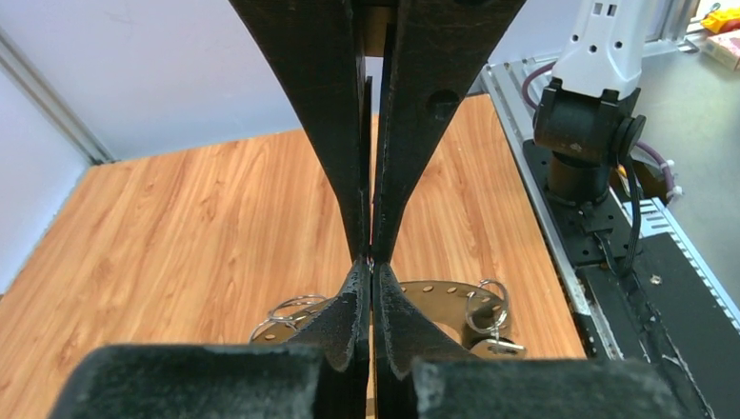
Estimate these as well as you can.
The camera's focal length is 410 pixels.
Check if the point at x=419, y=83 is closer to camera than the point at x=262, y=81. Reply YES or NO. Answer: YES
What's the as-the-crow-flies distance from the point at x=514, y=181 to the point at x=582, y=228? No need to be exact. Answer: Roughly 104 millimetres
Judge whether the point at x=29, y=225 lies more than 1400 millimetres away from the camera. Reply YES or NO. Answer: NO
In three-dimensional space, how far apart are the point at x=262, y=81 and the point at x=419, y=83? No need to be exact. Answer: Roughly 674 millimetres
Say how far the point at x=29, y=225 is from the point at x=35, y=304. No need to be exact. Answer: Roughly 172 millimetres
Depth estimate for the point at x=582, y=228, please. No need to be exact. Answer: Roughly 434 millimetres
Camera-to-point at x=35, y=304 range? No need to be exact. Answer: Roughly 540 millimetres
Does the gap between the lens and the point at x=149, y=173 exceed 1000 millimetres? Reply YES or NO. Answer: NO
